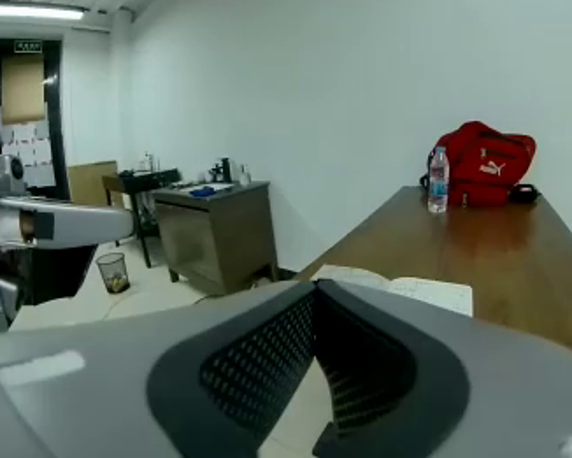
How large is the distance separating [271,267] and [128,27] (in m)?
3.41

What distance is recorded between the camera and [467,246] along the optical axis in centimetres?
55.7

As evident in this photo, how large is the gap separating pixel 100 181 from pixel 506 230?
3.89 meters

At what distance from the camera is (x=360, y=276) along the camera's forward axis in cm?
52.3

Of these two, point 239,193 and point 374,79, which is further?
point 239,193

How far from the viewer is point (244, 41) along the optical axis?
58.73 inches

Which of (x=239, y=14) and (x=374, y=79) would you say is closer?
(x=374, y=79)

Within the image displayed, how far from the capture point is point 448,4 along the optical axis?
0.73 meters

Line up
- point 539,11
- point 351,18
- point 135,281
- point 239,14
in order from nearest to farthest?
point 539,11
point 351,18
point 239,14
point 135,281

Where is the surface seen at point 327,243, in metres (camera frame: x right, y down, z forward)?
(0.247, 0.089, 1.625)

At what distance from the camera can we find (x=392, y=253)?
612 millimetres

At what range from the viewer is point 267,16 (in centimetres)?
131.6

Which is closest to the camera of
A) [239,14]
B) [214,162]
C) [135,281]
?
[239,14]

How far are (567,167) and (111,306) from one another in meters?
2.81

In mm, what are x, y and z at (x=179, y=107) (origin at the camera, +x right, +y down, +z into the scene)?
(-993, -1044, 2176)

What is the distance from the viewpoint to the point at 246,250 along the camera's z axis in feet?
5.70

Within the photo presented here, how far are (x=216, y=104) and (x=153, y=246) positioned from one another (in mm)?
1843

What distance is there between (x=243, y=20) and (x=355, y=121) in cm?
111.9

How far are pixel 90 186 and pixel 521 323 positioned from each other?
12.825ft

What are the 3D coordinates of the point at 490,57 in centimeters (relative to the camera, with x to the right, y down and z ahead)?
(83.1, -65.6, 72.9)

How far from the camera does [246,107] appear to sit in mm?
1669

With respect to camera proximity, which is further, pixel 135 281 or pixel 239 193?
pixel 135 281

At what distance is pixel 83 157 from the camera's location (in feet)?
9.64
